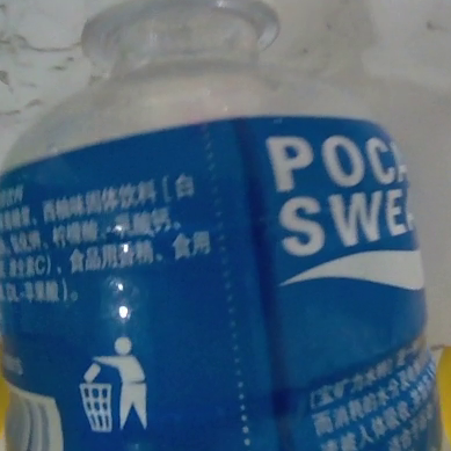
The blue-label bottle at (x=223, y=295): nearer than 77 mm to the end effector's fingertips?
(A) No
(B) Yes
B
